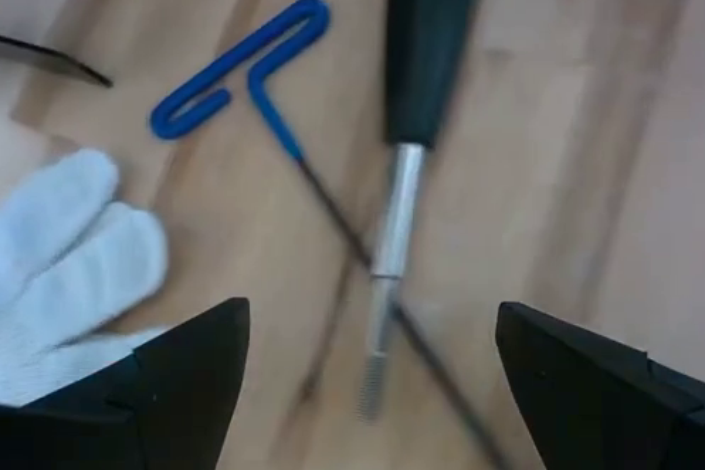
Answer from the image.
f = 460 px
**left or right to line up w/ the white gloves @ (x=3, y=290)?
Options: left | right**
left

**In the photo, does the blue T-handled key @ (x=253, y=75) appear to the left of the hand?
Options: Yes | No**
Yes

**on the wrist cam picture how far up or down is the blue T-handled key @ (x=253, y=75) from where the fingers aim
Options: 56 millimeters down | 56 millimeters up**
56 millimeters up

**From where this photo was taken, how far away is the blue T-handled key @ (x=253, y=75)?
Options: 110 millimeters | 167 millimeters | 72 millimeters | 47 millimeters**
167 millimeters

